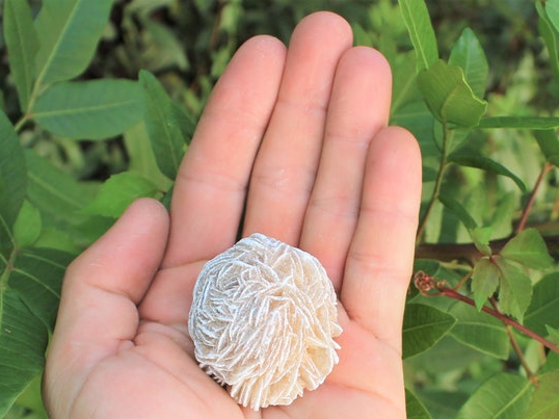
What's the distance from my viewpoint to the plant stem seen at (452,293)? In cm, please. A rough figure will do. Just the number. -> 39
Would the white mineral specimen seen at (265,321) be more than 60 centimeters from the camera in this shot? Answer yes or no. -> No
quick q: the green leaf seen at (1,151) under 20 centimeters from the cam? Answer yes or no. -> No
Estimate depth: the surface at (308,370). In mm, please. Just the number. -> 386
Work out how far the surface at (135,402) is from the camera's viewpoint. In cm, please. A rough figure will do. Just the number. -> 36
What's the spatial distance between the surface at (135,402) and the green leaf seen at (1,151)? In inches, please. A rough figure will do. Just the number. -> 5
